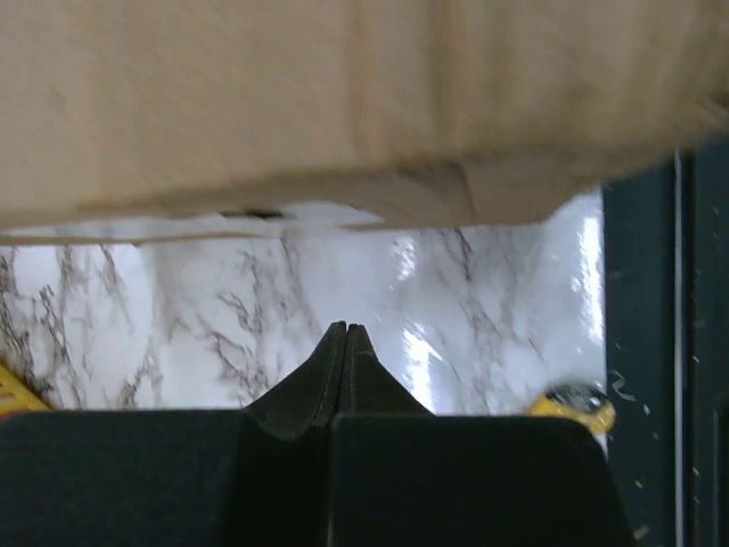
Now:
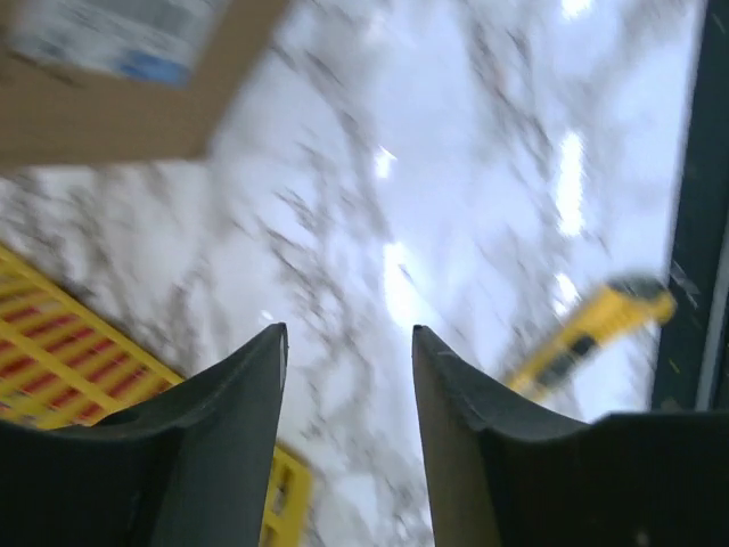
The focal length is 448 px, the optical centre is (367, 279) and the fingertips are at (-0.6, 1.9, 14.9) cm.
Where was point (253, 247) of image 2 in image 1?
[198, 347]
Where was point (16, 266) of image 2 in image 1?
out of view
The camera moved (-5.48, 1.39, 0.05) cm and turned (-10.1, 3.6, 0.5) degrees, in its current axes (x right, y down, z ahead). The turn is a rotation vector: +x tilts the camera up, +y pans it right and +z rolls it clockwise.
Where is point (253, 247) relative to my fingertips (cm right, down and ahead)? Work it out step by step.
Same point in image 1: (198, 347)
Lens distortion: small
Corrected for the turn = (198, 347) rotated by (10.1, -3.6, -0.5) degrees = (167, 270)
Parallax in x = 167 - 253 = -86 px
Pixels from centre = 167 - 367 = -200 px
Depth = (focal length · move right - pixels from centre · move ahead) / parallax = (448 · (-5.48) - (-200) · 0.05) / (-86) = (-2455.04 - (-10)) / (-86) = -2445.04 / (-86) = 28.4 cm
Right of the camera = (x - centre x) · depth / focal length = (253 - 367) · 28.4 / 448 = -7.2 cm
Down from the camera = (y - centre y) · depth / focal length = (247 - 279) · 28.4 / 448 = -2.0 cm
Offset = (right, down, depth) - fingertips = (-7.2, -2.0, 28.4) - (-0.6, 1.9, 14.9) = (-6.6, -3.9, 13.5) cm
Would the fingertips close on that exact spot? no
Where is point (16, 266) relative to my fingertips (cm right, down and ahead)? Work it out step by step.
Same point in image 1: out of view, so can't triangulate
Depth ≈ 29.3 cm
Right of the camera ≈ -23.3 cm
Down from the camera ≈ -0.9 cm
Offset = (right, down, depth) - fingertips = (-23.3, -0.9, 29.3) - (-0.6, 1.9, 14.9) = (-22.7, -2.8, 14.4) cm
Would the fingertips close on that exact spot? no
